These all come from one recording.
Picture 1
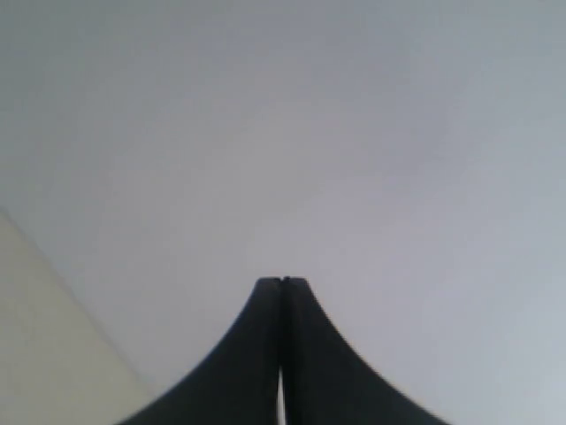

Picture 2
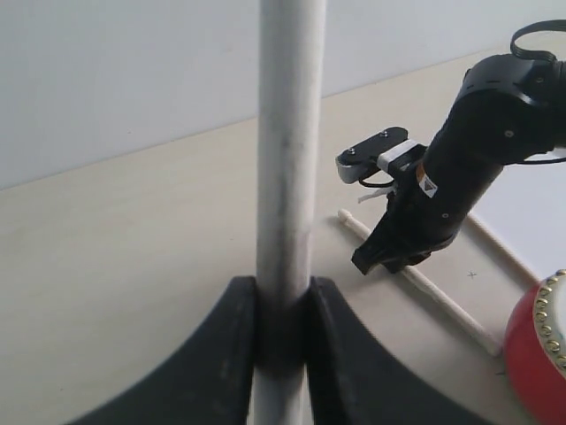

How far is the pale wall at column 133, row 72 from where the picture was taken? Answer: 59.0 cm
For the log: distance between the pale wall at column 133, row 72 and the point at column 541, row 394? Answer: 56.8 cm
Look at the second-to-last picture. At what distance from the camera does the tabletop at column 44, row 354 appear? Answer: 52.5 cm
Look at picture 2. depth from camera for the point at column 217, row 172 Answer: 62.8 cm
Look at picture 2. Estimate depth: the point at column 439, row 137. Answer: 34.9 cm
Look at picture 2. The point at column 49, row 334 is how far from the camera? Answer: 47.6 cm
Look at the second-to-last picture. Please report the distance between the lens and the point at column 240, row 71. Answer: 63.3 cm
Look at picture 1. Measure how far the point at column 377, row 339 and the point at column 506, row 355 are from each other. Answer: 21.6 cm
